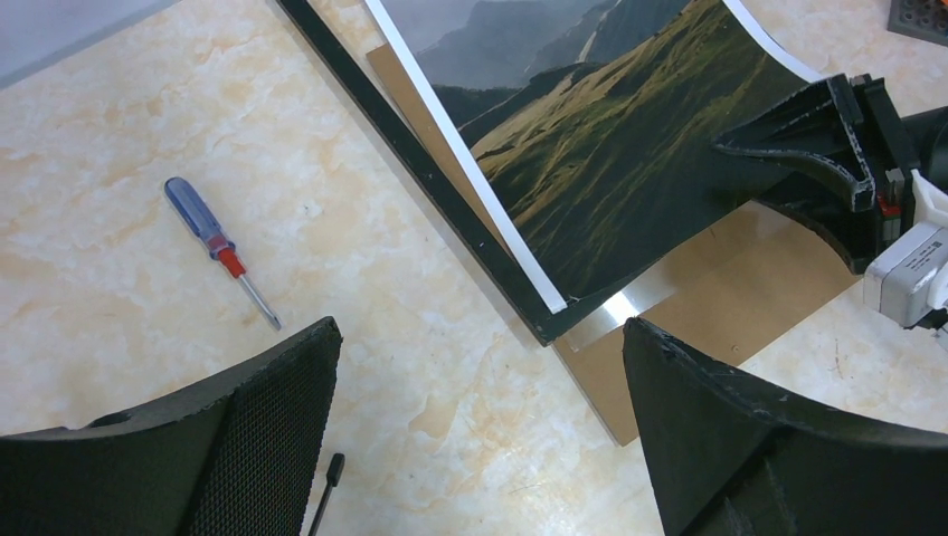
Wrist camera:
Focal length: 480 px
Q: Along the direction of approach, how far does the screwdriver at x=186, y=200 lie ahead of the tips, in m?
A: Close to 0.216 meters.
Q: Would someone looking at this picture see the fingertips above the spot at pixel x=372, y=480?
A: Yes.
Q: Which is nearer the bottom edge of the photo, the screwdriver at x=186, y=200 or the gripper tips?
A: The gripper tips are closer to the bottom edge than the screwdriver at x=186, y=200.
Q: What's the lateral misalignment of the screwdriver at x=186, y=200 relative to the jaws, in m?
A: From here, 0.245 meters left.
